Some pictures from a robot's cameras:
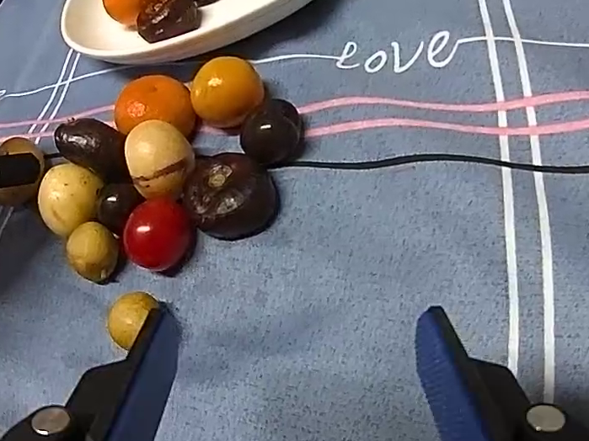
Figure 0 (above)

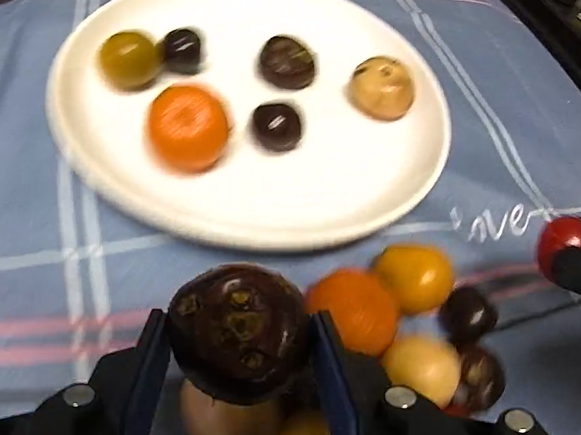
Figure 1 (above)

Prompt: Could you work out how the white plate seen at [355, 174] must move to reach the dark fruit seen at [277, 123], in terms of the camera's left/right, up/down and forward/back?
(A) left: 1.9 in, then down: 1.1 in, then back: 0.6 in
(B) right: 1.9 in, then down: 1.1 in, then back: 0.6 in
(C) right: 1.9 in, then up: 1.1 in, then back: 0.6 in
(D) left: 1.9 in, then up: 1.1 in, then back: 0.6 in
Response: (D) left: 1.9 in, then up: 1.1 in, then back: 0.6 in

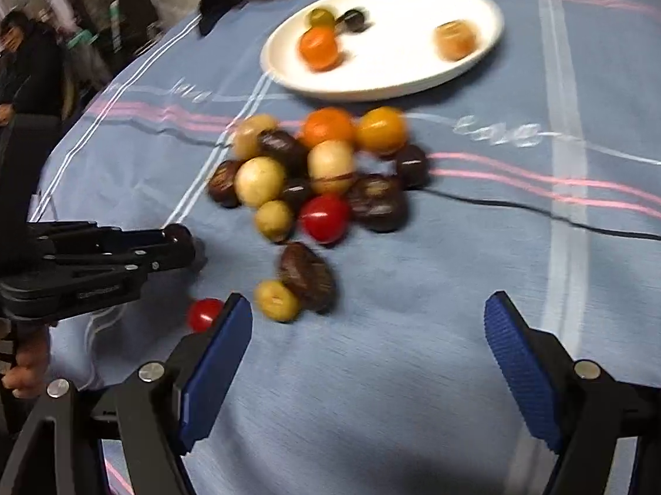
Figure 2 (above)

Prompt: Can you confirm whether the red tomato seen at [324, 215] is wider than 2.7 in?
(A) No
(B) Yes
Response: (A) No

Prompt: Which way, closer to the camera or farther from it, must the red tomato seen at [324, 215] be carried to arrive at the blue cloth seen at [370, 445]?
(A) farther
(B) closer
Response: (B) closer

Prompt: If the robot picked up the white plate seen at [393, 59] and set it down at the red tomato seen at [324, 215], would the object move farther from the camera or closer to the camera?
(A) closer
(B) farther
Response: (A) closer

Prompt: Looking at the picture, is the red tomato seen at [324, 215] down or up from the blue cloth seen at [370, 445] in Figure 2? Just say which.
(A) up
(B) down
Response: (A) up

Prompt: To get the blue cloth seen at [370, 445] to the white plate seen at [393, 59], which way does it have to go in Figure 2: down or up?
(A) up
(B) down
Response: (A) up

